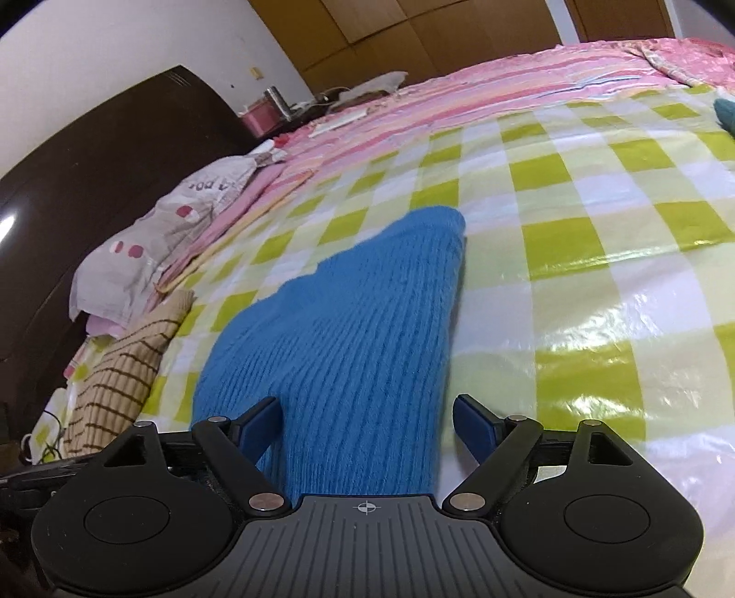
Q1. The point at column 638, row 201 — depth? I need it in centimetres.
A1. Roughly 18.7 centimetres from the viewpoint.

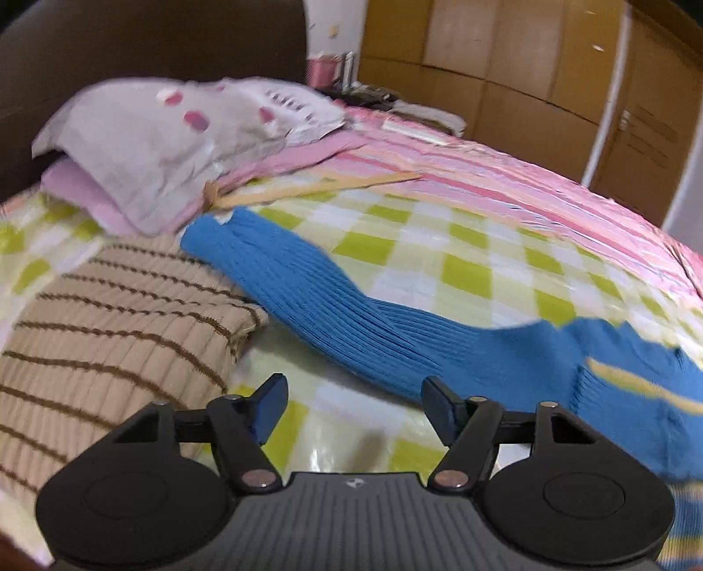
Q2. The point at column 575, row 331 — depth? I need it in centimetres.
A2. Roughly 26.2 centimetres from the viewpoint.

